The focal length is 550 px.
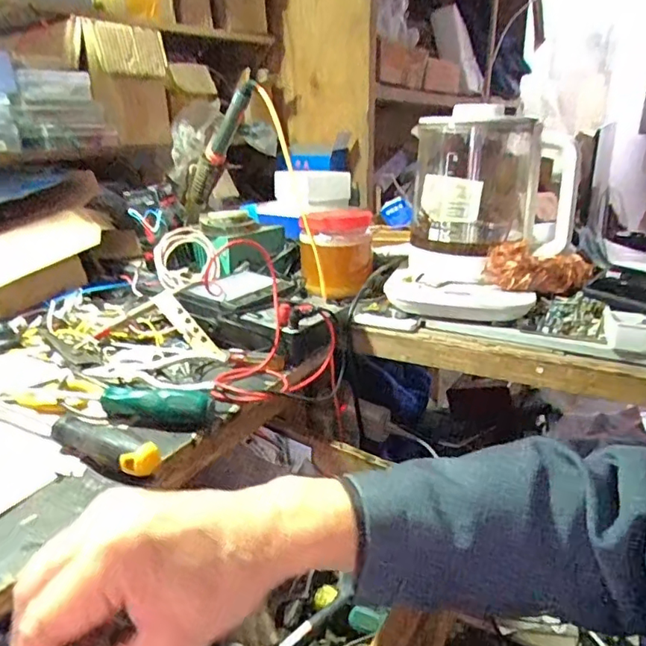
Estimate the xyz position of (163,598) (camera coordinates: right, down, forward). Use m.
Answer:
(-0.072, 0.124, 0.249)

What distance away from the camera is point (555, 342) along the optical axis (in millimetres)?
561

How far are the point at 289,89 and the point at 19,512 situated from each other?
3.260ft

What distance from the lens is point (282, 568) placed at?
280mm

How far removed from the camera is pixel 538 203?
196.7 cm

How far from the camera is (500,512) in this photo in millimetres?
318

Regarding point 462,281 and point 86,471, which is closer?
point 86,471

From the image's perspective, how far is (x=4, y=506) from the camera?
14.68 inches

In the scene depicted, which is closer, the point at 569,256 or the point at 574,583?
the point at 574,583

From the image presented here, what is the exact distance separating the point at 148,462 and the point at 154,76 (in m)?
0.589

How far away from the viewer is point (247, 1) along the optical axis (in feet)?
3.242

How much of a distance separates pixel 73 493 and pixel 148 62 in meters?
0.616

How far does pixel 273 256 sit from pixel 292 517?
1.804 feet

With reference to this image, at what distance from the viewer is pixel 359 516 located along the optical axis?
29.7cm

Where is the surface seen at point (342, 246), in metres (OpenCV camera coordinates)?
(0.024, -0.096, 0.691)

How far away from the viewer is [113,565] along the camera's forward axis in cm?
24.1

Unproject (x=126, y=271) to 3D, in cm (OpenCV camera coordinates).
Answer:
(-27.9, -7.4, 78.3)

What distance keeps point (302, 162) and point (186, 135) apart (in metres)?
0.327

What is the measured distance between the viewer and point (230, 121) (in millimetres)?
665

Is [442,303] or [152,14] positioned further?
[152,14]

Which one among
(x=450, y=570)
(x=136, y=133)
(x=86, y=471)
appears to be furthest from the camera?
(x=136, y=133)

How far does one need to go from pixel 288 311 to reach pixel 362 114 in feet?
2.308

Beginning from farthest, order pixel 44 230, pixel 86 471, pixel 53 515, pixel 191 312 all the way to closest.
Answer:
pixel 44 230 > pixel 191 312 > pixel 86 471 > pixel 53 515
